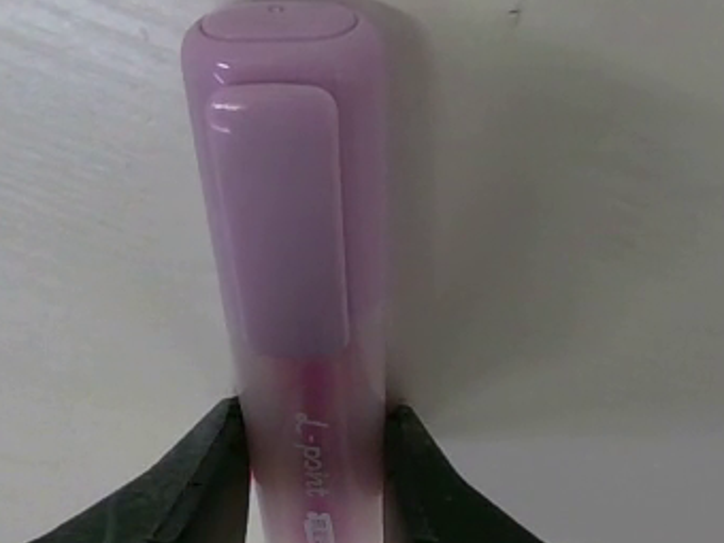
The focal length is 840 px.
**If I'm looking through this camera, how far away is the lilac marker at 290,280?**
109 mm.

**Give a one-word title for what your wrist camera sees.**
Pen

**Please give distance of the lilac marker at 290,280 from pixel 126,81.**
33 mm.

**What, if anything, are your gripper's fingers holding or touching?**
They are gripping a light purple pen or marker with a clip.

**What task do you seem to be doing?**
I seem to be picking up or placing a purple pen or marker on a pale surface.

